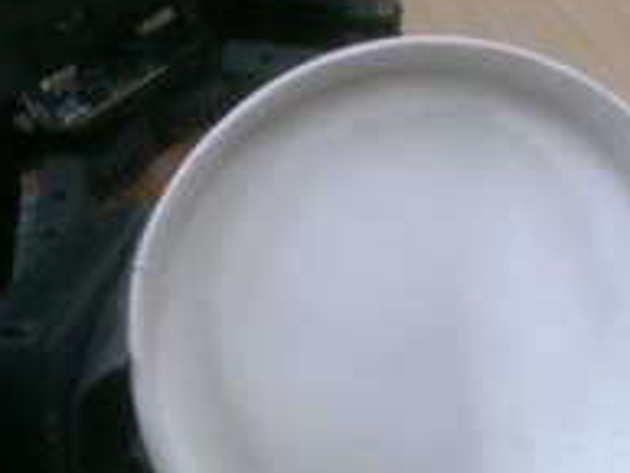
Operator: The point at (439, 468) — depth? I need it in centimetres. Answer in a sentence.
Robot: Along the camera's viewing axis, the point at (439, 468) is 7.5cm out.
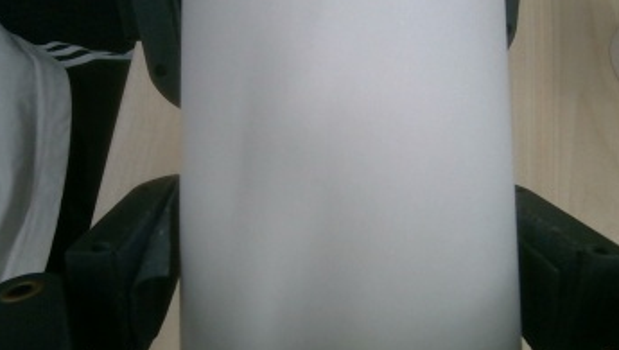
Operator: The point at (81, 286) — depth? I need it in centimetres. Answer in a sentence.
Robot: Along the camera's viewing axis, the point at (81, 286) is 6.1cm out.
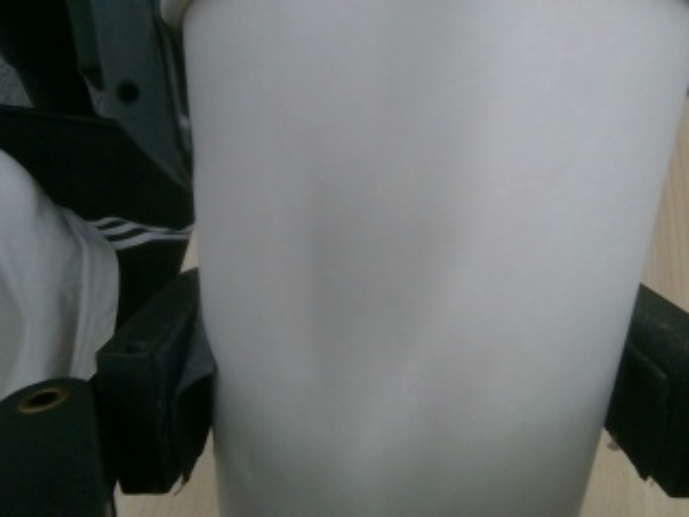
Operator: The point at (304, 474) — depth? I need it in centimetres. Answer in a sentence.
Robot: Along the camera's viewing axis, the point at (304, 474) is 6.6cm out.
